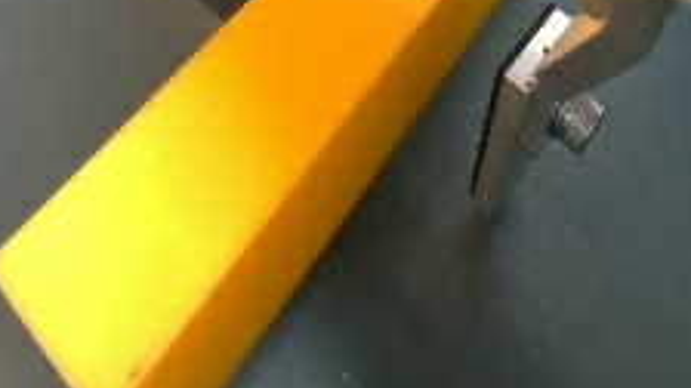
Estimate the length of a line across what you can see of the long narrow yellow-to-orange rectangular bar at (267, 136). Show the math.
Actual size ≈ 5.2 cm
Edges: (180, 74), (356, 199)
Apparent size = sqrt((356 - 180)^2 + (199 - 74)^2) = 216 px
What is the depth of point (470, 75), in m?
0.162
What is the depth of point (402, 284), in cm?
13.2
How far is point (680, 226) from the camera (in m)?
0.141
